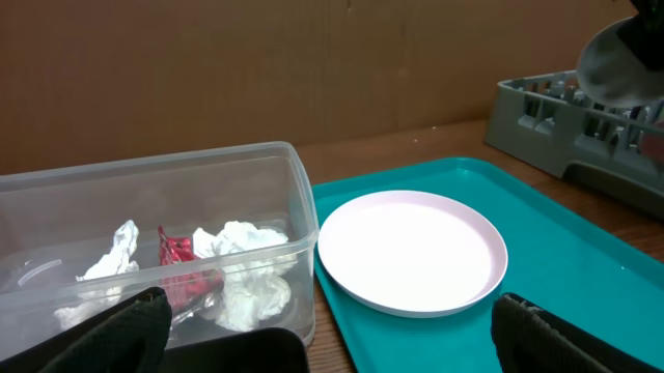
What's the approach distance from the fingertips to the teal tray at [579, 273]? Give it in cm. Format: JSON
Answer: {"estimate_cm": 18.5}
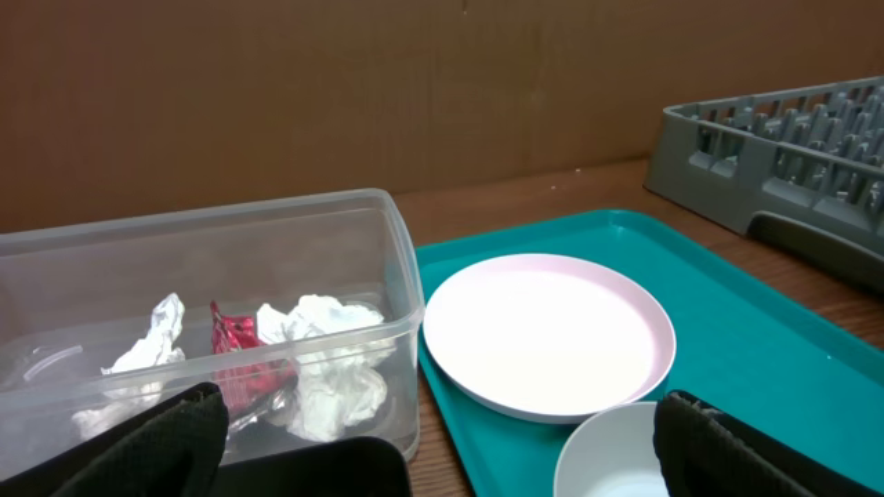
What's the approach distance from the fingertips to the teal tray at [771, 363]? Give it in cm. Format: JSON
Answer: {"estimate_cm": 18.4}
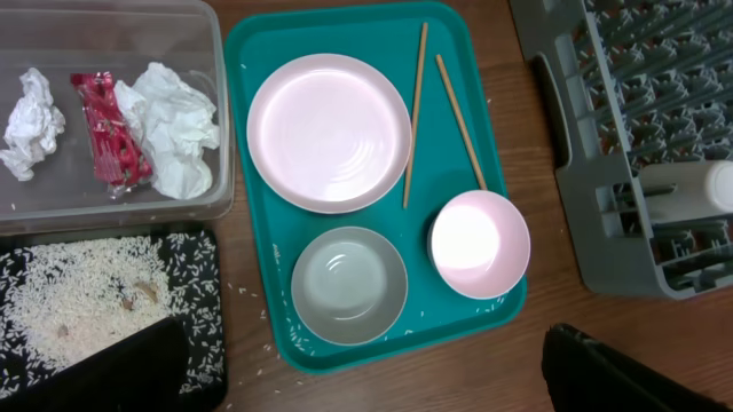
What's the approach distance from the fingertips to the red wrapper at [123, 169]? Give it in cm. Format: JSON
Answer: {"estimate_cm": 27.5}
